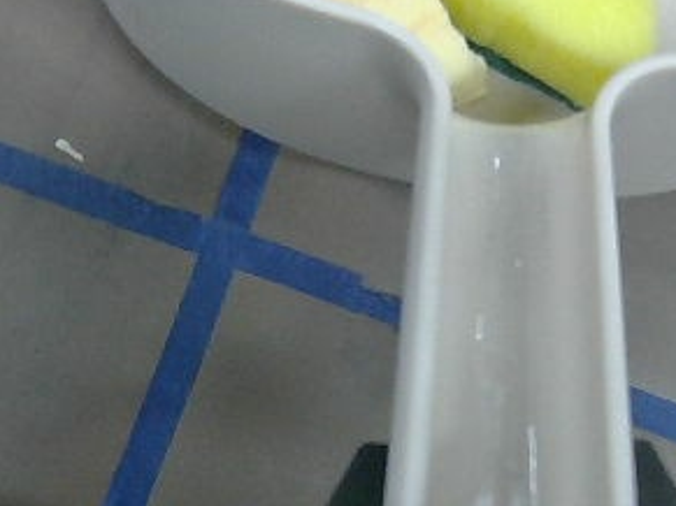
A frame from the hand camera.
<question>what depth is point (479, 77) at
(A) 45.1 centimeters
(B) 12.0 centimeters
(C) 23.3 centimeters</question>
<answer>C</answer>
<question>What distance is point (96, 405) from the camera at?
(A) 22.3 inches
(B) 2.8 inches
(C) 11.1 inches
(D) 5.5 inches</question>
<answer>C</answer>
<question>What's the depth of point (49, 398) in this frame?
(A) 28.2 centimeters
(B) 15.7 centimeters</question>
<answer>A</answer>
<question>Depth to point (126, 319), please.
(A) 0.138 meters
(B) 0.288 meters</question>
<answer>B</answer>
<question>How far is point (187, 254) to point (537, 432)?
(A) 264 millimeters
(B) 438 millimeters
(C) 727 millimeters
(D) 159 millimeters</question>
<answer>D</answer>
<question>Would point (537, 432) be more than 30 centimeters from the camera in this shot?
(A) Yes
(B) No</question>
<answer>B</answer>
